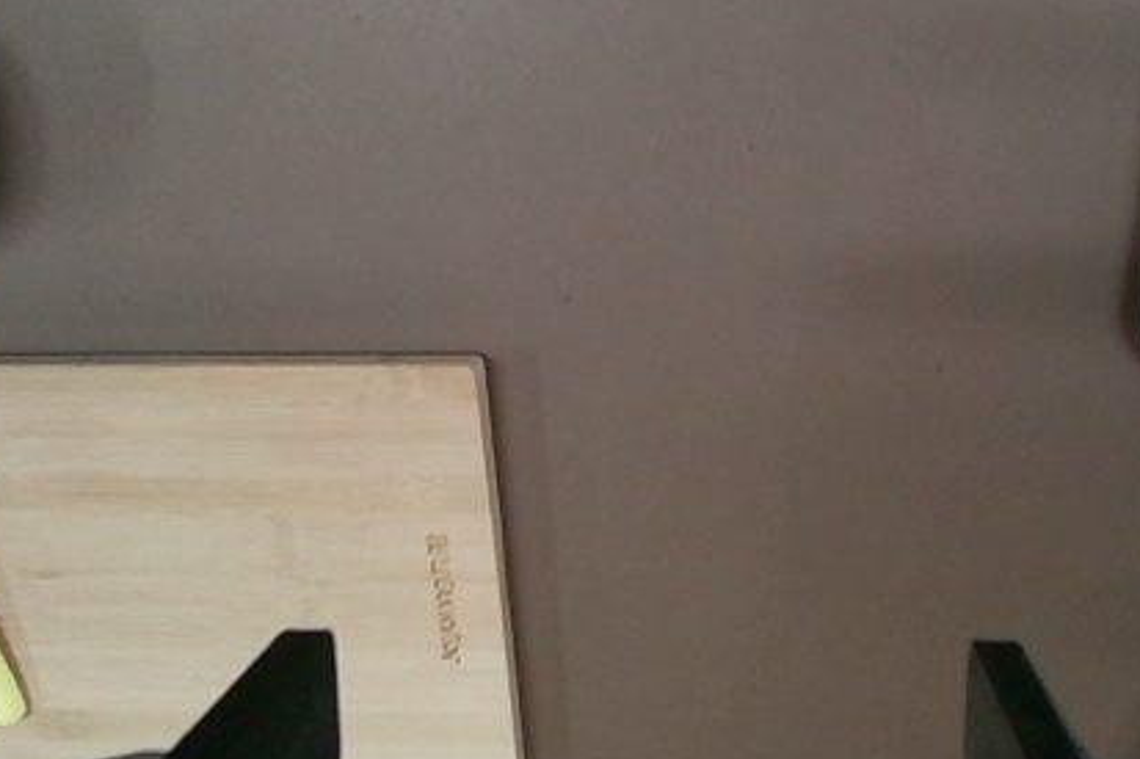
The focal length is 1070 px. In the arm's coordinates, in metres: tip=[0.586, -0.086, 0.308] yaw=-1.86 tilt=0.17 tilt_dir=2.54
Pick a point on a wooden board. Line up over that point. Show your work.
Wooden board: pixel (189, 534)
Where the gripper would land: (733, 262)
Offset right in the picture ≈ -0.260 m
Offset up in the picture ≈ -0.128 m
Picture right, in the arm's axes = (cos(yaw), sin(yaw)) = (cos(-1.86), sin(-1.86)) = (-0.285, -0.958)
Picture up, in the arm's axes = (-sin(yaw), cos(yaw)) = (0.958, -0.285)
Move = offset right * picture right + offset up * picture up = -0.260 * (-0.285, -0.958) + (-0.128) * (0.958, -0.285) = (-0.049, 0.286) m
New position = tip + move = (0.586, -0.086) + (-0.049, 0.286) = (0.537, 0.200) m
Length of the move = sqrt((-0.049)^2 + 0.286^2) = 0.290 m
Already lined up (within 0.02 m)? 0.290 >= 0.02, so no
